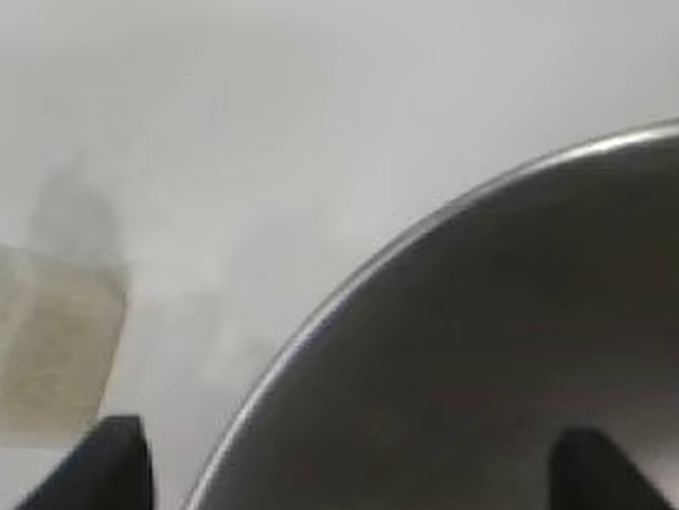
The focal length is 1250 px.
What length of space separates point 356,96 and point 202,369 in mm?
98

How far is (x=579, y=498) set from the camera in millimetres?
109

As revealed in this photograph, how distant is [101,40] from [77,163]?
54 mm

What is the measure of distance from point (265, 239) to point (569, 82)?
0.112m

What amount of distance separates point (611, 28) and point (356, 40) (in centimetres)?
9.4

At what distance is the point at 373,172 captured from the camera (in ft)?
1.228

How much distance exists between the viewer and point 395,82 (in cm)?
38.1

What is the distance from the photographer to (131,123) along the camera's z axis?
0.471 meters

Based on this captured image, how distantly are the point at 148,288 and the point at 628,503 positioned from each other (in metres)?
0.337

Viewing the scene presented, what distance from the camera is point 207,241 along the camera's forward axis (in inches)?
16.43

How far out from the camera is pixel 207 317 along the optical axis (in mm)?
404

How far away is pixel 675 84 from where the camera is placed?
1.043 ft

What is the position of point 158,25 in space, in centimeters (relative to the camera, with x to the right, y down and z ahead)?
(-7.0, -8.8, 48.0)

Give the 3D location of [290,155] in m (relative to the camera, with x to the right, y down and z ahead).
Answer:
(-0.016, -0.032, 0.402)

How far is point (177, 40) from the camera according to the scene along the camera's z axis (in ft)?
1.535

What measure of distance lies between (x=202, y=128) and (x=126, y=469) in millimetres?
338

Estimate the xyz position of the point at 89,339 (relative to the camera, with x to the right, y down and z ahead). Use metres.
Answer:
(-0.082, 0.028, 0.418)

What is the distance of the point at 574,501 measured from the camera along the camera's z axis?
0.359 ft
